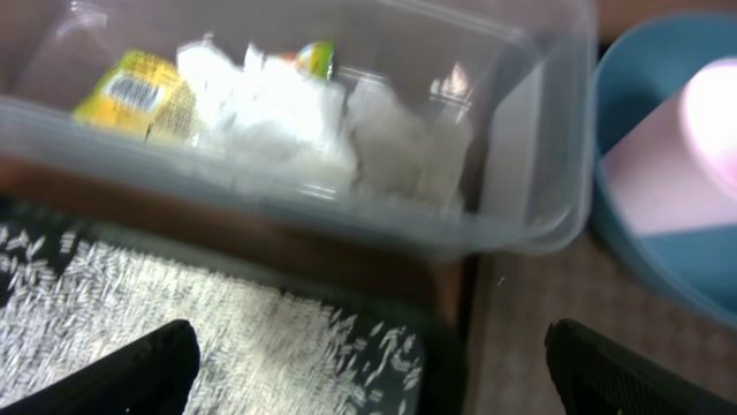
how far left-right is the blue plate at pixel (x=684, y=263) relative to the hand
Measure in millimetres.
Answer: 200 millimetres right to line up with the blue plate at pixel (x=684, y=263).
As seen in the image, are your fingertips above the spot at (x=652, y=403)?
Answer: Yes.
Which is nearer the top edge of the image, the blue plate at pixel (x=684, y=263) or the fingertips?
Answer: The blue plate at pixel (x=684, y=263) is nearer the top of the image than the fingertips.
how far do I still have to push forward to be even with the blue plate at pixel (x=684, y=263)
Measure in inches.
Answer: Around 5.0 inches forward.
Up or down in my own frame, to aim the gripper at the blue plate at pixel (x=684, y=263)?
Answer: For pointing at the blue plate at pixel (x=684, y=263), the required vertical shift in the gripper frame is down.
